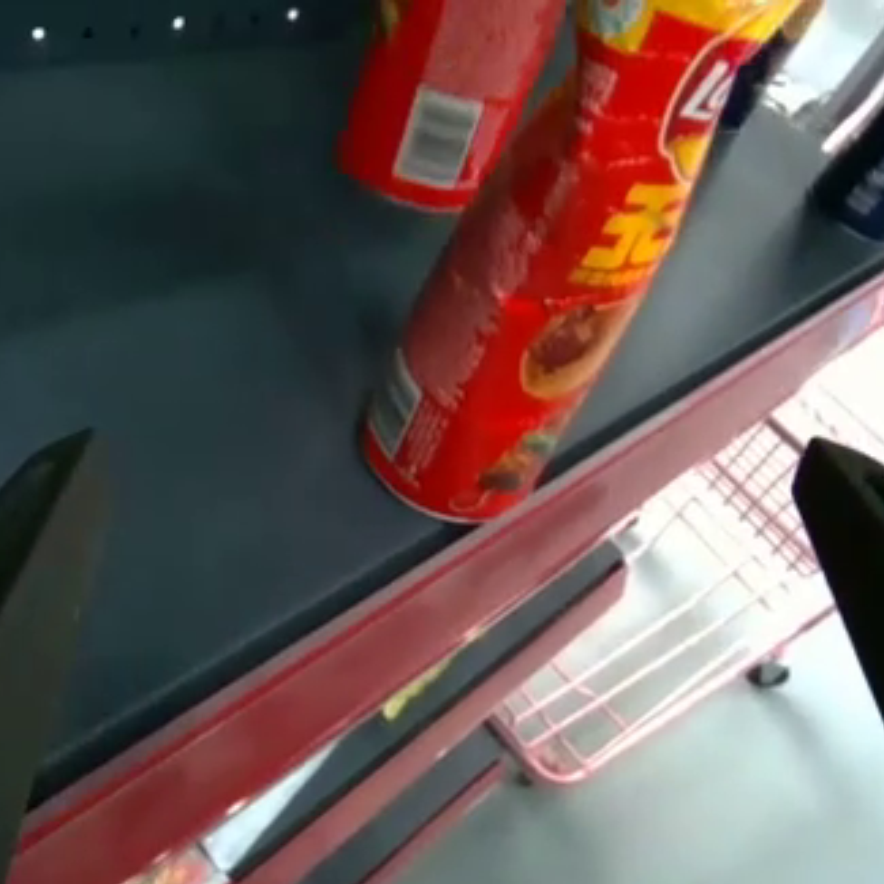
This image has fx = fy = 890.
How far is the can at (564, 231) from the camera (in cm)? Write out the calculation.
Actual size ≈ 5.3 cm
Edges: (484, 187), (651, 279)
Size in the image = √((651 − 484)² + (279 − 187)²) = 191 px
Depth = focal length × actual size ÷ size in the image = 890 × 5.3 ÷ 191 = 24.7 cm
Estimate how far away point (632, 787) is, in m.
1.323
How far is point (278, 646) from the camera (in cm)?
25.0
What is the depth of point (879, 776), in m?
1.495
